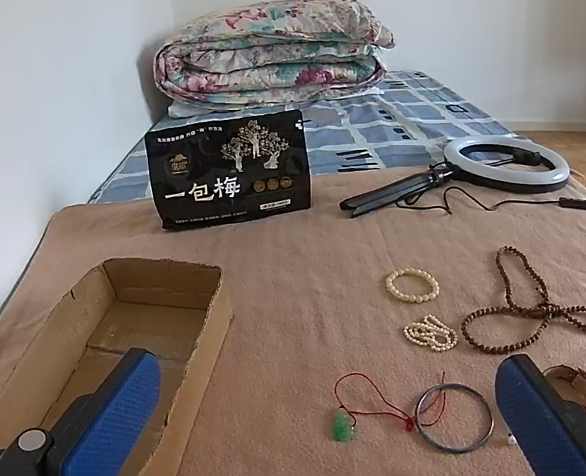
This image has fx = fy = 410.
Is pixel x=81, y=443 or pixel x=582, y=19 the nearer one?
pixel x=81, y=443

How far is pixel x=203, y=423 from me, looking through this camera in m? A rough figure will do. Leave out the unit.
0.33

Between pixel x=257, y=146 and pixel x=407, y=88, how much farther out is the latter in m? A rough figure will do. Leave out the unit.
0.77

depth check: pixel x=315, y=26 vs pixel x=545, y=307, which is farther
pixel x=315, y=26

How far would I have to move to get from pixel x=257, y=146 to pixel x=545, y=307 in a straight line in m? A rough figure will do. Leave out the unit.
0.44

